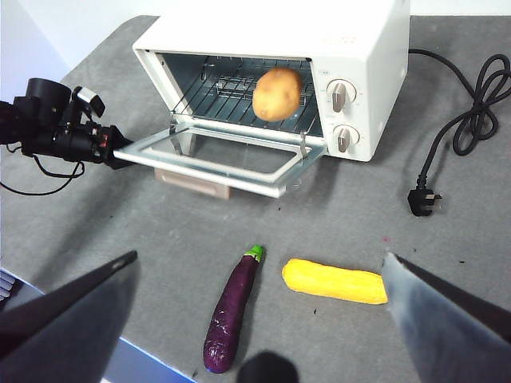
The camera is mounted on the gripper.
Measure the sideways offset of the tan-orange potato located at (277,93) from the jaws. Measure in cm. right 2.2 centimetres
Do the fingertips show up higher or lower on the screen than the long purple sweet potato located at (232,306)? higher
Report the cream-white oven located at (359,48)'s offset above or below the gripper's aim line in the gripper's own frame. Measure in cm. up 7.4 centimetres
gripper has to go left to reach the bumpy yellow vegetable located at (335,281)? nope
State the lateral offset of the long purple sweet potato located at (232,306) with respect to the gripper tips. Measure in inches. left 1.4 inches
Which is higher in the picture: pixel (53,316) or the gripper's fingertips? the gripper's fingertips
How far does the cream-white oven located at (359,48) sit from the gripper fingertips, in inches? about 13.3 inches
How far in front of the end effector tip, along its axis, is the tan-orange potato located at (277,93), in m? about 0.388 metres
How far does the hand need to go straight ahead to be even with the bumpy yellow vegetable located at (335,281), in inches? about 9.4 inches
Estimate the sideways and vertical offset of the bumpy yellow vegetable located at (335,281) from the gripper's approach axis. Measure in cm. right 8.7 centimetres and down 17.9 centimetres
